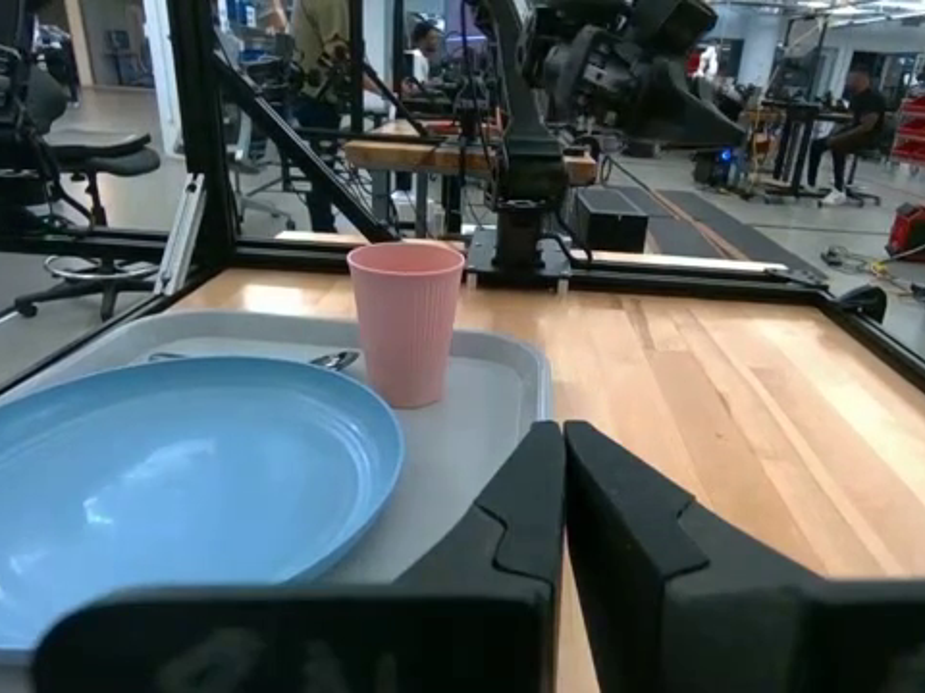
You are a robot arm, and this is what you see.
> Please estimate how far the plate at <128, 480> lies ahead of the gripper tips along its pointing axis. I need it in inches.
Something like 7.9 inches.
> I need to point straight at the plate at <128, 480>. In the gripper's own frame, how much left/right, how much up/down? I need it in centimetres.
It's 23.1 centimetres to the left and 14.0 centimetres down in the gripper's frame.
